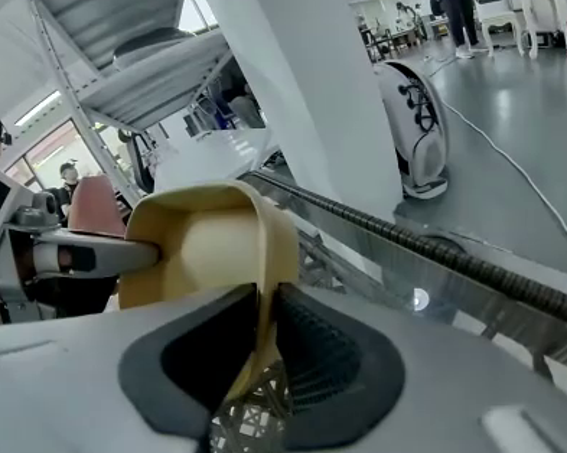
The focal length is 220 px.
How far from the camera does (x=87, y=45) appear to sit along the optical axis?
587 millimetres

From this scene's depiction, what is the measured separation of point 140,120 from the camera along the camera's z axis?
1173mm

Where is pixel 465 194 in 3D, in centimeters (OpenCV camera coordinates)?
(56.3, -7.5, 56.4)

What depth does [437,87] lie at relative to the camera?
1261 mm

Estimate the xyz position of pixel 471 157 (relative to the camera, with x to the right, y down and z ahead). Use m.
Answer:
(0.705, -0.220, 0.646)

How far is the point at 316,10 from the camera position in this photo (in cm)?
31.5

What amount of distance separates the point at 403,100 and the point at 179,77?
2.798 ft

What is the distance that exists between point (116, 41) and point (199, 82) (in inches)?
21.63

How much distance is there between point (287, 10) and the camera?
293 mm

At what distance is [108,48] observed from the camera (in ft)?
2.41

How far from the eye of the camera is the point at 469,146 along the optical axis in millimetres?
684

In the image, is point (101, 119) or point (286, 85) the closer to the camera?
point (286, 85)

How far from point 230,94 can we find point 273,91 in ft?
4.12

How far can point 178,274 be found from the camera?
18.2 centimetres

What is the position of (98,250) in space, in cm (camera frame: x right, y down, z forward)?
(-15.2, 2.7, 15.0)

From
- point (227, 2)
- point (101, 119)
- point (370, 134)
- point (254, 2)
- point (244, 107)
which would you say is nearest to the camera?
point (254, 2)

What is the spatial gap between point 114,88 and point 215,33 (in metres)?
0.33

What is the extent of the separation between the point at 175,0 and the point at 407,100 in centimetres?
117.7

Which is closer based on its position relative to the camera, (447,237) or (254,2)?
(254,2)

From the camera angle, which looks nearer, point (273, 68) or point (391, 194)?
point (273, 68)

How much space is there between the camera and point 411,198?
0.66 meters

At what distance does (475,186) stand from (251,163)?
2.377 feet

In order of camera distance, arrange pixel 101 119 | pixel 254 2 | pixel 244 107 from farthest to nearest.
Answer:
1. pixel 244 107
2. pixel 101 119
3. pixel 254 2
